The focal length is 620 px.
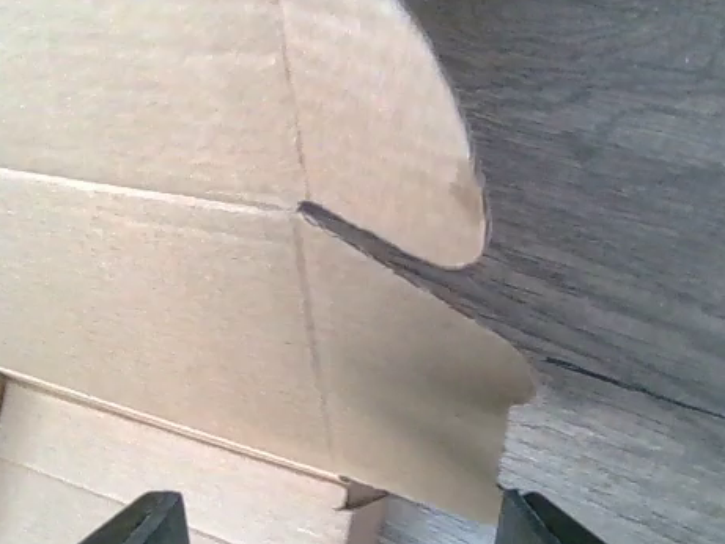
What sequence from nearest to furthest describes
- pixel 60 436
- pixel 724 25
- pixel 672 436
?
pixel 672 436 → pixel 724 25 → pixel 60 436

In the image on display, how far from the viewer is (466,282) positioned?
22.5 centimetres

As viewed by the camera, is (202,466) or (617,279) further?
(202,466)

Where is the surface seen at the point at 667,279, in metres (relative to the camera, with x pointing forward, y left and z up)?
(0.208, -0.101, -0.003)

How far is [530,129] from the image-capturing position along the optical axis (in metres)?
0.234

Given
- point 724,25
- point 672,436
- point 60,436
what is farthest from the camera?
point 60,436

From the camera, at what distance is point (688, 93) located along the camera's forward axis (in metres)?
0.222

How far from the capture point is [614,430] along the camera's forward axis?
20.0 cm

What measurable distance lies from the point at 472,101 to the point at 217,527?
0.190 m

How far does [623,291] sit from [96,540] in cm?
18.5

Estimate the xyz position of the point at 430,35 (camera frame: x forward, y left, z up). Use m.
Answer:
(0.255, -0.027, 0.095)

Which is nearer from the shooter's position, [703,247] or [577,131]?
[703,247]

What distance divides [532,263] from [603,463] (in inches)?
2.79

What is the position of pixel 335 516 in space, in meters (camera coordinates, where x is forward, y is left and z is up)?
(0.199, 0.009, -0.081)

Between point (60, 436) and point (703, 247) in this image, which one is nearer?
point (703, 247)

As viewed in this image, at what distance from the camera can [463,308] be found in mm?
223

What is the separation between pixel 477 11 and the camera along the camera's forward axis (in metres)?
0.253

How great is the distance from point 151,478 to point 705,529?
0.642ft

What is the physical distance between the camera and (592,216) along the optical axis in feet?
0.721

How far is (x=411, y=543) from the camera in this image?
0.678ft

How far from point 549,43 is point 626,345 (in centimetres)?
11.8

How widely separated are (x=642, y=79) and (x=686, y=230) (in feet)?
0.191

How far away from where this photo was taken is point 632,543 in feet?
0.624
